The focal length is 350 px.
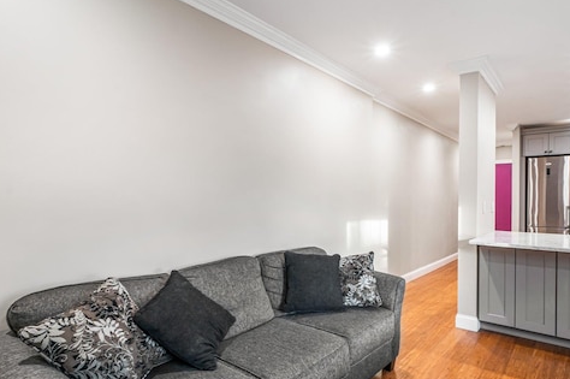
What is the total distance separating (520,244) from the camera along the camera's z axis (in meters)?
2.79

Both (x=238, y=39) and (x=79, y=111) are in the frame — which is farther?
(x=238, y=39)

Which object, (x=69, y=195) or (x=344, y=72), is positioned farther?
(x=344, y=72)

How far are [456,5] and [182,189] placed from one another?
2.28m

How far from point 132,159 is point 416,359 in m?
2.60

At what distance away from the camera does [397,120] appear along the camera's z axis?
490 centimetres

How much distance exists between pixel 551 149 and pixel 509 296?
3844 millimetres

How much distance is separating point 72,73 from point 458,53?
302 centimetres

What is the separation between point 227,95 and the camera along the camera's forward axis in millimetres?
2664

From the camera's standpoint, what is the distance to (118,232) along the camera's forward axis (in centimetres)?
210

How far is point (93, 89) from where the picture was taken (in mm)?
2026

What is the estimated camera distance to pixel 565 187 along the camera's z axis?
17.2 ft

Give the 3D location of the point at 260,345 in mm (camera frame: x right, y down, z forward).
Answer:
(-130, 880, 1943)

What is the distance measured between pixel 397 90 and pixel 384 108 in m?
0.37

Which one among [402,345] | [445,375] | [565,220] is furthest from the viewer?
[565,220]

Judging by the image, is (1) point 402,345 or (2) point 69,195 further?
(1) point 402,345

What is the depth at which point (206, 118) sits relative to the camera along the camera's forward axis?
2.53 m

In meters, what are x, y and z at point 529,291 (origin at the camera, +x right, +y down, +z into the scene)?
(2.26, 0.94, 2.92)

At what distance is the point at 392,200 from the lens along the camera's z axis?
185 inches

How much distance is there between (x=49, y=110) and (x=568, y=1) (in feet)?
10.6

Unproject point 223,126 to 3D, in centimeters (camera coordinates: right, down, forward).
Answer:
(-44, -45, 263)

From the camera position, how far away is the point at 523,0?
2232 mm

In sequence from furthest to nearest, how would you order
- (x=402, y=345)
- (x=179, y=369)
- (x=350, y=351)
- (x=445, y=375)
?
(x=402, y=345) → (x=445, y=375) → (x=350, y=351) → (x=179, y=369)
